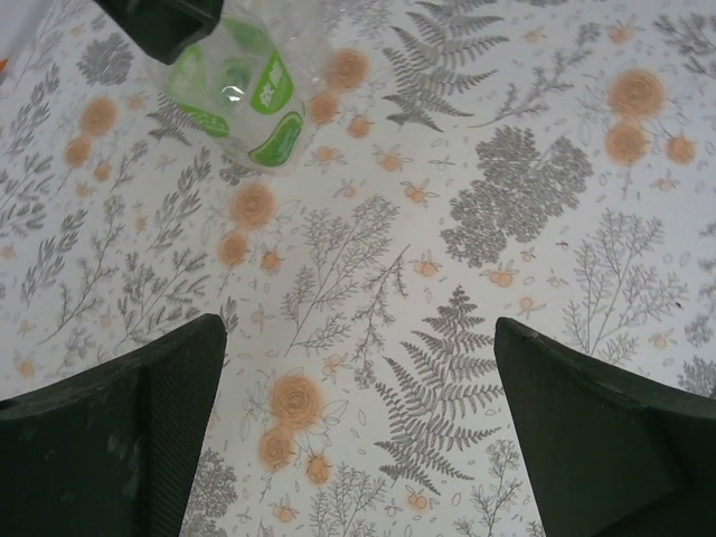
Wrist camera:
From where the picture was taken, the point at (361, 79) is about 38.5 centimetres away.
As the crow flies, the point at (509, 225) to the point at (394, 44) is 18.9 centimetres.
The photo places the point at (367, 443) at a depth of 34.6 centimetres.
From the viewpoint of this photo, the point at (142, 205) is 41.1 centimetres away.
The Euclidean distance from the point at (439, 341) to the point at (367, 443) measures 9.9 centimetres.
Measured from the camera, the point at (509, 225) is 34.7 centimetres away.
